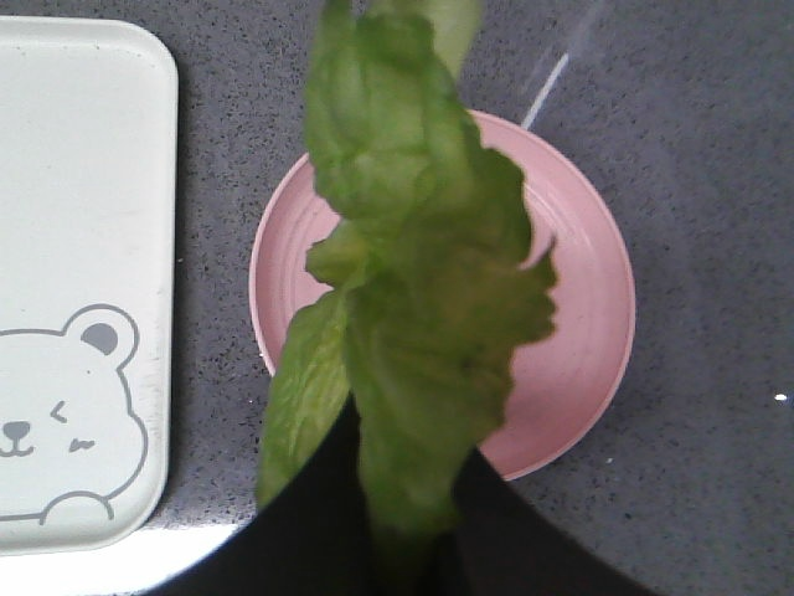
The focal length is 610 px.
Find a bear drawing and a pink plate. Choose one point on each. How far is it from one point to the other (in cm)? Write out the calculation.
Bear drawing: at (72, 435), depth ≈ 29.0 cm
Pink plate: at (568, 373), depth ≈ 31.8 cm
Offset across the image ≈ 24.2 cm
Depth offset = 31.8 - 29.0 = 2.8 cm
Total distance = sqrt(offset across the image^2 + depth offset^2) = sqrt(24.2^2 + 2.8^2) = 24.4 cm
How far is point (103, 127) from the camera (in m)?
0.327
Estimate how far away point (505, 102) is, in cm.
36.5
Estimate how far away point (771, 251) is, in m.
0.367
